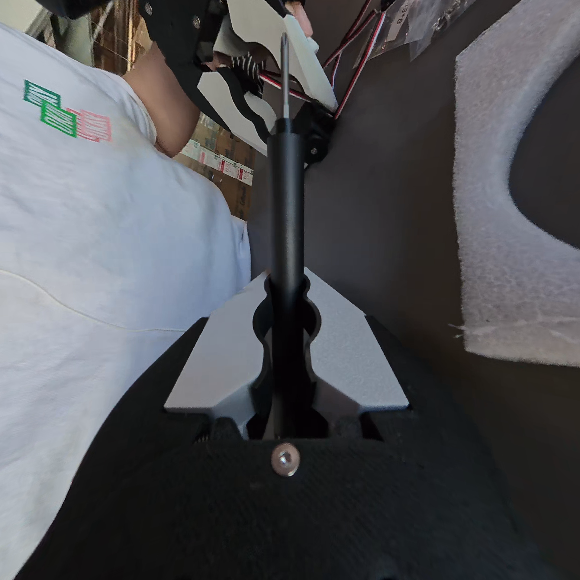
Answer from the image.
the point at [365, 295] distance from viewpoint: 0.13m.
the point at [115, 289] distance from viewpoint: 0.18m.
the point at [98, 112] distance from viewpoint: 0.21m.
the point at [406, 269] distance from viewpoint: 0.11m.
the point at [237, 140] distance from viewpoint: 3.16m.
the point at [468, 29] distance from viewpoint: 0.11m.
